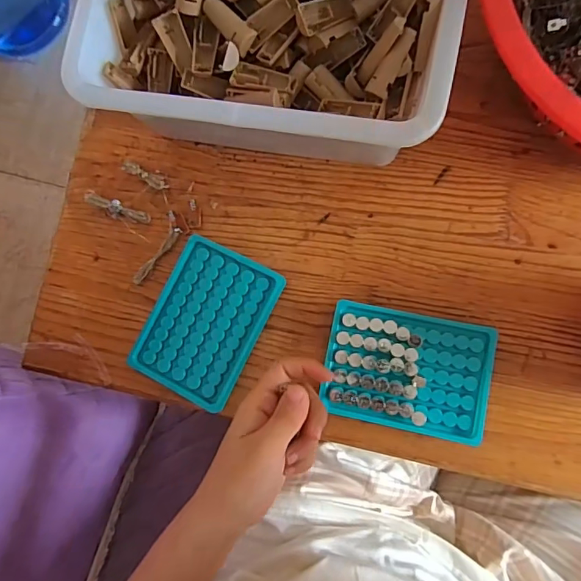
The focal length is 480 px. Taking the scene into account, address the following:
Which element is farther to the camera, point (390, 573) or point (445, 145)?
point (445, 145)

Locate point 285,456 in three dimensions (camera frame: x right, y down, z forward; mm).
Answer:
(-3, 110, 317)

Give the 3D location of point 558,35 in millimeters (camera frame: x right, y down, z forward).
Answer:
(207, -196, 367)

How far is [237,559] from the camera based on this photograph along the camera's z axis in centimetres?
38.0

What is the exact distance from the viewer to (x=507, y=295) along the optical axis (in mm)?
406

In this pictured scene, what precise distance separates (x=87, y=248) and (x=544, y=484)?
45.6 centimetres

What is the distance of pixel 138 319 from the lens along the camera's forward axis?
458 millimetres

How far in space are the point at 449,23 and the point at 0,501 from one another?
0.484 metres

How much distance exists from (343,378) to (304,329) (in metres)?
0.058

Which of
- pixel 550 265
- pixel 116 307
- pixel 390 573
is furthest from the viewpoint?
pixel 116 307

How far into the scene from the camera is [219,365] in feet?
1.372

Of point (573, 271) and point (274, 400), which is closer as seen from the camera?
point (274, 400)

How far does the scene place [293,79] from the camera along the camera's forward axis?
36.4cm

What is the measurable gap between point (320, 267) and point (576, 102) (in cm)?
22.4

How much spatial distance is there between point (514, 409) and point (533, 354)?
0.049 meters

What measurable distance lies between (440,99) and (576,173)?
6.76 inches

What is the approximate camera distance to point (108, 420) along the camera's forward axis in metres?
0.478

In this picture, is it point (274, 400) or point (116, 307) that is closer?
point (274, 400)

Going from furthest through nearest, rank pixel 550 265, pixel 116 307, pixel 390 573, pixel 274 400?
1. pixel 116 307
2. pixel 550 265
3. pixel 390 573
4. pixel 274 400

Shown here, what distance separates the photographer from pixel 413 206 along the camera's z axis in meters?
0.429

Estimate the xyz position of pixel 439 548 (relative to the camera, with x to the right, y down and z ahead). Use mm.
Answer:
(126, 218, 403)

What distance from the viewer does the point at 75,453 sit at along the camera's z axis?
0.438 m

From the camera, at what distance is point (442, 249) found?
0.421 metres
